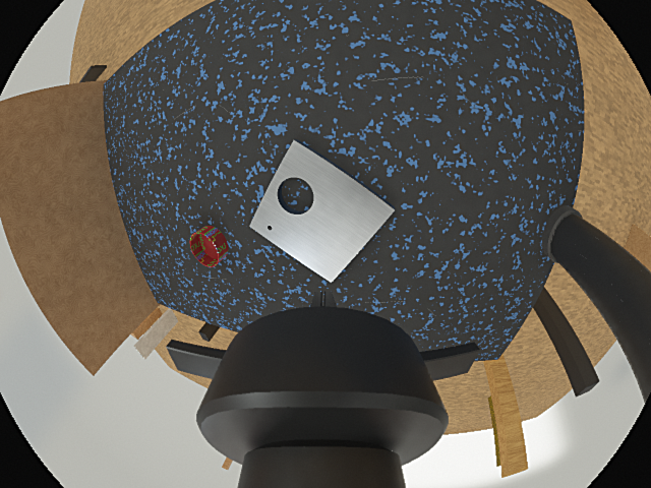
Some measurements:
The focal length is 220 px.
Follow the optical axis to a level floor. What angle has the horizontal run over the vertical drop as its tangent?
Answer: 31 degrees.
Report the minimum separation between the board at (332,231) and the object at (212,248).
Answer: 2.8 inches.
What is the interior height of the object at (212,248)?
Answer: 0.9 inches.
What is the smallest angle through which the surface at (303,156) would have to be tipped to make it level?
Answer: 0 degrees.
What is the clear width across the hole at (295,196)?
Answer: 2.0 inches.
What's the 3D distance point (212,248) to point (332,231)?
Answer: 9.0 inches.
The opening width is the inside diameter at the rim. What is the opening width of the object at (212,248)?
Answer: 2.5 inches.
